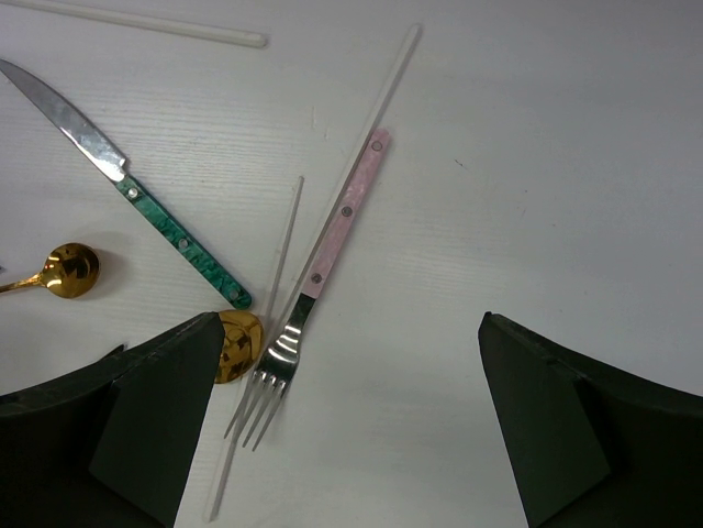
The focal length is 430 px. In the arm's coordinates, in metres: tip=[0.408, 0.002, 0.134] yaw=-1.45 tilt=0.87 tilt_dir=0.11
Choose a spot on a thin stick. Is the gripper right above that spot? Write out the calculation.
Thin stick: at (237, 37)
Spot straight below the gripper: (349, 298)
Gap right in the picture ≈ -0.072 m
Gap up in the picture ≈ 0.171 m
Picture right, in the arm's axes = (cos(yaw), sin(yaw)) = (cos(-1.45), sin(-1.45)) = (0.121, -0.993)
Picture up, in the arm's axes = (-sin(yaw), cos(yaw)) = (0.993, 0.121)
Move = gap right × picture right + gap up × picture up = -0.072 × (0.121, -0.993) + 0.171 × (0.993, 0.121) = (0.161, 0.092) m
Target = tip + move = (0.408, 0.002) + (0.161, 0.092) = (0.569, 0.094) m
Distance to move = √(0.161² + 0.092²) = 0.185 m
Lined up (within 0.02 m)? 0.185 ≥ 0.02, so no
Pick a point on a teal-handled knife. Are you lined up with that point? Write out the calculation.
Teal-handled knife: at (67, 118)
Spot straight below the gripper: (349, 298)
Gap right in the picture ≈ -0.185 m
Gap up in the picture ≈ 0.119 m
Picture right, in the arm's axes = (cos(yaw), sin(yaw)) = (cos(-1.45), sin(-1.45)) = (0.121, -0.993)
Picture up, in the arm's axes = (-sin(yaw), cos(yaw)) = (0.993, 0.121)
Move = gap right × picture right + gap up × picture up = -0.185 × (0.121, -0.993) + 0.119 × (0.993, 0.121) = (0.096, 0.198) m
Target = tip + move = (0.408, 0.002) + (0.096, 0.198) = (0.504, 0.200) m
Distance to move = √(0.096² + 0.198²) = 0.220 m
Lined up (within 0.02 m)? 0.220 ≥ 0.02, so no
